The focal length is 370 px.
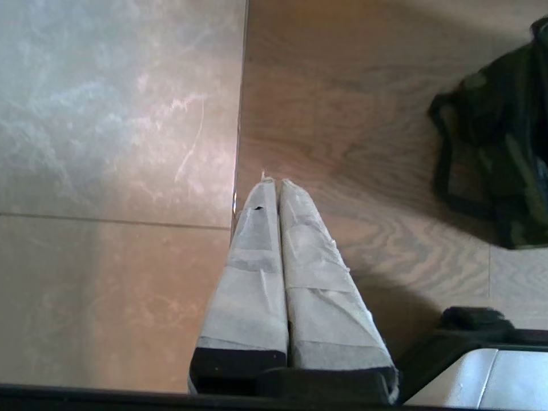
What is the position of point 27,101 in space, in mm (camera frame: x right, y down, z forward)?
(-448, -189, 625)

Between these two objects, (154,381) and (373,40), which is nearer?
(154,381)

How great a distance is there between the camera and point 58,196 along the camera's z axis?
0.612 metres

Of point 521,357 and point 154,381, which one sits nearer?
point 521,357

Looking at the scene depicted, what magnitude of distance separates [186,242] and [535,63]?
22.32 inches

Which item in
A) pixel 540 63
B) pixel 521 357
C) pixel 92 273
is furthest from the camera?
pixel 92 273

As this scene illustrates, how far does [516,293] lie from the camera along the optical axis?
64.8 cm

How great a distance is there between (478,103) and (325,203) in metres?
0.290

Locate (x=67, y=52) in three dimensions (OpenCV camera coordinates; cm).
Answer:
(-37.8, -28.1, 63.7)

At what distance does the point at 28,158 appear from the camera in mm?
616

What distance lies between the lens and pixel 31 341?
591mm

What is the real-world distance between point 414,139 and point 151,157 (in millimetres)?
464

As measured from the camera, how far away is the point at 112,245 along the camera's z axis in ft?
2.001

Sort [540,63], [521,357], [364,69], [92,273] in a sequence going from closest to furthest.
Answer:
1. [521,357]
2. [540,63]
3. [92,273]
4. [364,69]

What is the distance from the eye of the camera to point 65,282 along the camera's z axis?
0.600m

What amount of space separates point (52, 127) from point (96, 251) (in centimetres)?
23.9

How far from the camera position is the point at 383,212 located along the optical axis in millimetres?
647

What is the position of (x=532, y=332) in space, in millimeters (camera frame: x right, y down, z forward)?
(289, 143, 429)

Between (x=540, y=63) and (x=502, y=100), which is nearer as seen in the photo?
(x=540, y=63)

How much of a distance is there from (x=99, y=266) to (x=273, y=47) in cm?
49.5

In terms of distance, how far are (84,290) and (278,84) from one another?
498mm

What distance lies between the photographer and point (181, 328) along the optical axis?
0.605 meters

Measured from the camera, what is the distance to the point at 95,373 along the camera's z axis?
593 millimetres
